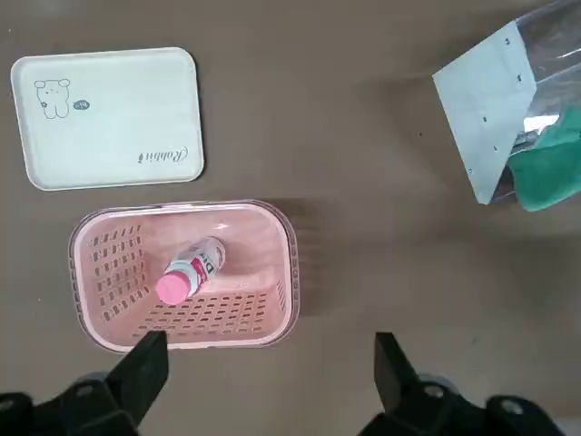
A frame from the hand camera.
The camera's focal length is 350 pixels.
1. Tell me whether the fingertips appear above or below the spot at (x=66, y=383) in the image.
above
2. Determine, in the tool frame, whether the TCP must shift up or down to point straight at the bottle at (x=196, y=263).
down
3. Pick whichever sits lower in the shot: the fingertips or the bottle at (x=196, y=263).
the fingertips
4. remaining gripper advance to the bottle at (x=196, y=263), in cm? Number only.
32.1
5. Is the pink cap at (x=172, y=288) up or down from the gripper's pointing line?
down
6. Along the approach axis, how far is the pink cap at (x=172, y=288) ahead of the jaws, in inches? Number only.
10.6
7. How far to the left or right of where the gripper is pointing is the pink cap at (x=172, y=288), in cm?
left by 14.3
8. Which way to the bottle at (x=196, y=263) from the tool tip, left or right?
left
